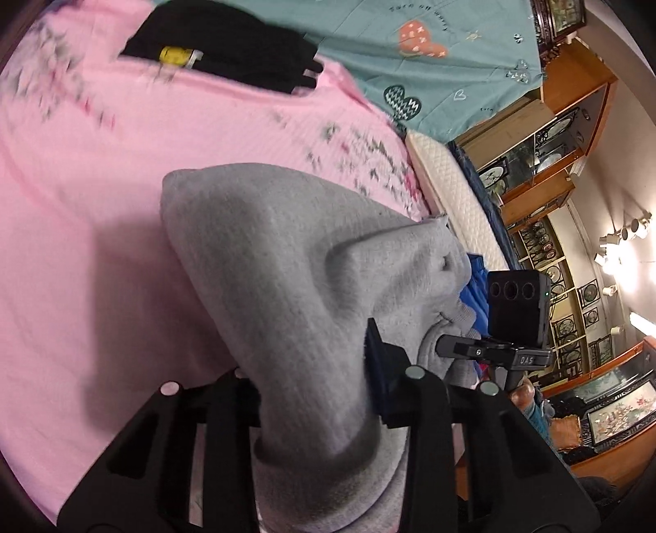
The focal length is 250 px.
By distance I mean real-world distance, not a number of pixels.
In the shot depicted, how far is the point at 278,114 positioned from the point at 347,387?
33.9 centimetres

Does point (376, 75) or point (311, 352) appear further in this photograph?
point (376, 75)

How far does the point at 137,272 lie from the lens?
0.132 metres

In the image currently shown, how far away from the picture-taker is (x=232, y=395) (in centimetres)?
6.8

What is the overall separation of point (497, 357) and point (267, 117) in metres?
0.372

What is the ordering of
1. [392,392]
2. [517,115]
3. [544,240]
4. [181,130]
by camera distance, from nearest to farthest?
[392,392], [181,130], [517,115], [544,240]

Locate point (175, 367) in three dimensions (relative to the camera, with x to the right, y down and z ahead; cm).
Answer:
(-9.6, 6.7, 12.8)

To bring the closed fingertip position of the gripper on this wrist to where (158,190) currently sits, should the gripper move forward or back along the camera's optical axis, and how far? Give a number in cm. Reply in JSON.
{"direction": "forward", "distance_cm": 2.9}

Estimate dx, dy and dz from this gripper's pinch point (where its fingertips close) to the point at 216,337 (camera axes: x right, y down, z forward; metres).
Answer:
(-0.076, 0.017, 0.025)

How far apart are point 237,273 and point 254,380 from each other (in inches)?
1.47

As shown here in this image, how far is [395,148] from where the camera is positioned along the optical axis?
1.920 ft

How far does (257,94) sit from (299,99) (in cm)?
8.1

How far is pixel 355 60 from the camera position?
0.447 meters

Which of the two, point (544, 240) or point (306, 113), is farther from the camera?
point (544, 240)

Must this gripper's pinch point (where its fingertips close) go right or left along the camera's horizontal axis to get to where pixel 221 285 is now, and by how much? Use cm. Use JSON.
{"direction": "left", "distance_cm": 3.7}

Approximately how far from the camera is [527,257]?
316.5cm

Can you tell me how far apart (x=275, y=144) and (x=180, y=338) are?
239mm

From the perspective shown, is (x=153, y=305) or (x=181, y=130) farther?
(x=181, y=130)

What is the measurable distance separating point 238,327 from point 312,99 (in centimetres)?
40.2

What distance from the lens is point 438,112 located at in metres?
0.676

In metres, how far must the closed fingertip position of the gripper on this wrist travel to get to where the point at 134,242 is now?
0.141

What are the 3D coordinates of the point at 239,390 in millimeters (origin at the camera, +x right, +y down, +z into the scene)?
(-30, 43, 73)

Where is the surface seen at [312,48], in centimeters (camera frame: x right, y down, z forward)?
(-2.5, -35.4, 31.0)

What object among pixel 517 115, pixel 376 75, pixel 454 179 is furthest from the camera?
pixel 517 115

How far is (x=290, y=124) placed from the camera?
31.3 cm

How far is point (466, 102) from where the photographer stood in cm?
64.9

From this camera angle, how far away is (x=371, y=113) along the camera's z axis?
53.9cm
